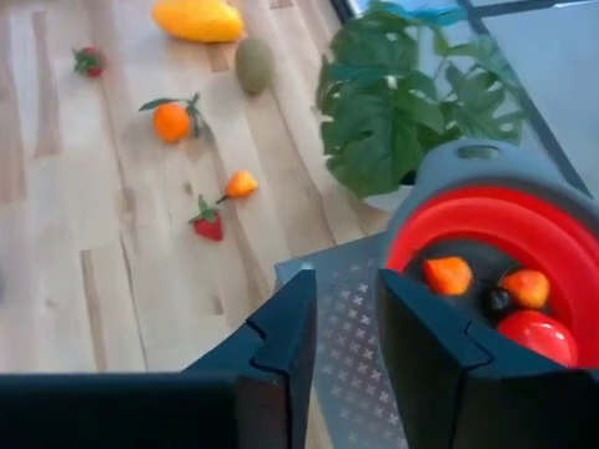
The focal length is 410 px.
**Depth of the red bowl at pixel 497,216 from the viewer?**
around 0.312 m

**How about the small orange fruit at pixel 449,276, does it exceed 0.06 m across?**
nope

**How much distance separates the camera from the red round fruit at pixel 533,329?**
around 0.283 m

